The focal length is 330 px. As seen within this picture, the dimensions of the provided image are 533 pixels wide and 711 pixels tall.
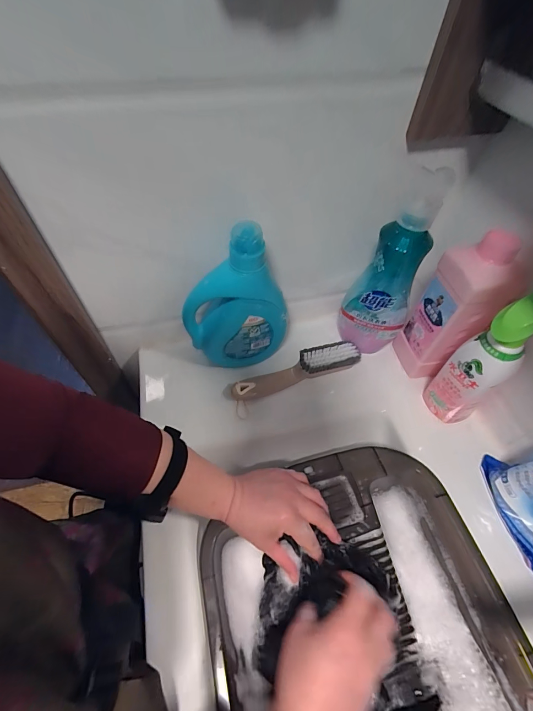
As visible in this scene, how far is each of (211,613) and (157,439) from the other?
20.5 cm

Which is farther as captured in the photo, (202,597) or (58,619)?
(202,597)

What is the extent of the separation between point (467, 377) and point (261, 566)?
0.354m

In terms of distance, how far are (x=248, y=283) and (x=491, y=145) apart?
357 millimetres

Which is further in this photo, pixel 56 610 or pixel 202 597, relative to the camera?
pixel 202 597

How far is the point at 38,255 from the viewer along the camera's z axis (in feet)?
1.271

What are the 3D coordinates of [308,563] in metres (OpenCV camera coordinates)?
(0.049, 0.244, 0.390)

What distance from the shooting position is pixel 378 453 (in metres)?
0.474

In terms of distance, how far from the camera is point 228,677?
0.343m

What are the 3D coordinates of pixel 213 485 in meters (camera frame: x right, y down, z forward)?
(-0.060, 0.147, 0.375)

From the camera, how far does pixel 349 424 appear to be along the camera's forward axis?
51.0 cm

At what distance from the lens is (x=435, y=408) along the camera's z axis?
510 millimetres

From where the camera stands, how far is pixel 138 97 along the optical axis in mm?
296

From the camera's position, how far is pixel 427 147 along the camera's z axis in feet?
1.350

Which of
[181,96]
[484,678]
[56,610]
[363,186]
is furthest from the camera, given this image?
[363,186]

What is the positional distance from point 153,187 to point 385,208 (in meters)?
0.363

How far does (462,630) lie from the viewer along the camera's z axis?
0.399m

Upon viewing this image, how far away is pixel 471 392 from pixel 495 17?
1.260 ft

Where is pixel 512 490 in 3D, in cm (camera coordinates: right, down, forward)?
(30.4, 16.6, 41.0)

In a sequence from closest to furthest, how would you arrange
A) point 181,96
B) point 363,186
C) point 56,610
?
point 56,610, point 181,96, point 363,186

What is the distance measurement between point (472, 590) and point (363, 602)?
17.5 centimetres

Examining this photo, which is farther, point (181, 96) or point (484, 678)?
point (484, 678)

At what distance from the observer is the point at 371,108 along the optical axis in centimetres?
39.1
